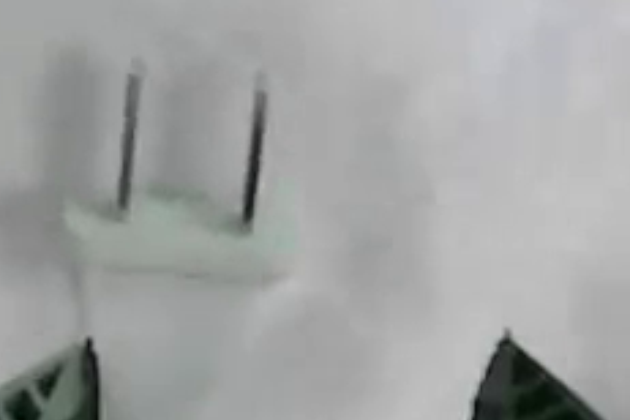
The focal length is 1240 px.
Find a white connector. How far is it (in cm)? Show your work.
Pixel: (178, 268)
Opposite edges: (86, 318), (267, 290)
Span in pixels = √((267 − 86)² + (318 − 290)²) = 183 px
Actual span ≈ 2.0 cm
Depth = focal length × actual span ÷ span in pixels = 1240 × 2.0 ÷ 183 = 13.6 cm
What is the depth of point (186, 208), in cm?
13.1
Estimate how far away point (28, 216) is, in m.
0.132
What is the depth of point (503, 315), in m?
0.135
